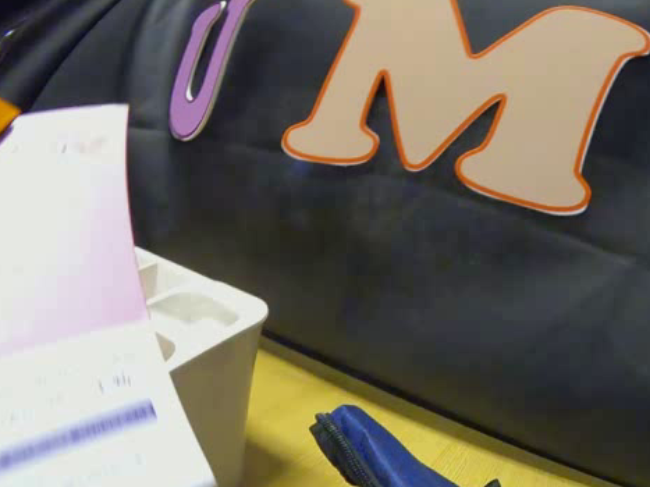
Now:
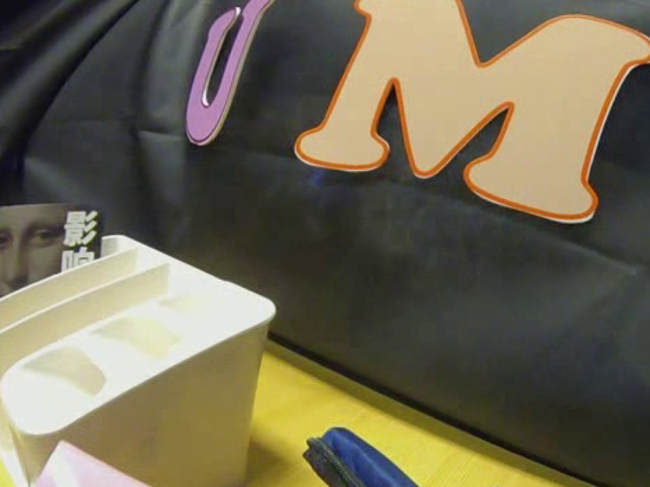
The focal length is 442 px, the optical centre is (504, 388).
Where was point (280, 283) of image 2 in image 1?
[269, 278]
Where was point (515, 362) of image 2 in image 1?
[508, 354]
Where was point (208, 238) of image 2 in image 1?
[195, 234]
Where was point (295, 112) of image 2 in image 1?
[282, 105]
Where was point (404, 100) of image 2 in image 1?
[394, 92]
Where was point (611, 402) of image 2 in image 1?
[604, 393]
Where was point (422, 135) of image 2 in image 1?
[412, 128]
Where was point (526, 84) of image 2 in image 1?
[519, 75]
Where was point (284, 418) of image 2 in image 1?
[277, 414]
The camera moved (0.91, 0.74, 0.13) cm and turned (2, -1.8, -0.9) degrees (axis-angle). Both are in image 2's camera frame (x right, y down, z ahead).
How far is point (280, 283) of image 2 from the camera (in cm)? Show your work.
Same point in image 1: (269, 278)
Lens distortion: too large to triangulate
Depth: about 58.4 cm
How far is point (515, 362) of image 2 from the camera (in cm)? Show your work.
Same point in image 1: (508, 354)
Lens distortion: small
Corrected for the turn = (508, 354) rotated by (-2, 1.8, 0.9) degrees = (522, 370)
Shift in y = 370 - 362 = 8 px, too small to triangulate
Depth: about 55.3 cm
